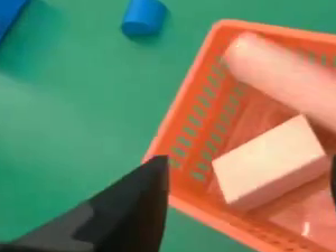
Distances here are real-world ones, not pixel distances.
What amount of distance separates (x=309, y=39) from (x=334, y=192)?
0.362 feet

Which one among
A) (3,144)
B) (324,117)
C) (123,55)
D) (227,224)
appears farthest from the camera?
(3,144)

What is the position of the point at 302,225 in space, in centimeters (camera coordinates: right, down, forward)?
(7.5, 5.6, 19.6)

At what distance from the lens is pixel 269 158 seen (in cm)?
19.1

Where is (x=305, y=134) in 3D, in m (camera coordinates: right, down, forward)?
(0.073, 0.004, 0.186)

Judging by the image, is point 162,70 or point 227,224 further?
point 162,70

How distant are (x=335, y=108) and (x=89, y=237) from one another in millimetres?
162

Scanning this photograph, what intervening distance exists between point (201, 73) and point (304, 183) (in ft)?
0.290

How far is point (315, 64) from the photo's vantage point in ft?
0.636

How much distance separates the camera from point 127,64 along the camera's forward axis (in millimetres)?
330

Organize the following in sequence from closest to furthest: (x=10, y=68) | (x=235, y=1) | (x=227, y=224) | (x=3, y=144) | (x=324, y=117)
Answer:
(x=227, y=224)
(x=324, y=117)
(x=235, y=1)
(x=3, y=144)
(x=10, y=68)

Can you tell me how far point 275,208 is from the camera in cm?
20.6

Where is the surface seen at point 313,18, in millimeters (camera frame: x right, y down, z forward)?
(105, -78, 246)

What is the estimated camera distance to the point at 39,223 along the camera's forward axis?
0.308 m

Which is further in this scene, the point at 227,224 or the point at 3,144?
the point at 3,144

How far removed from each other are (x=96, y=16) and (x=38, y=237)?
1.150ft

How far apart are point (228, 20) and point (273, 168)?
93 mm

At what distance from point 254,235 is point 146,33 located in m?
0.222

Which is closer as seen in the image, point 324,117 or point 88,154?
point 324,117

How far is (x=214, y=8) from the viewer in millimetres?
301

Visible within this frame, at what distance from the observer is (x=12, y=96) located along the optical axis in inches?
15.76

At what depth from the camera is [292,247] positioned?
0.165 meters

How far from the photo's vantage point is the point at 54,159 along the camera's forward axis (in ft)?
1.078
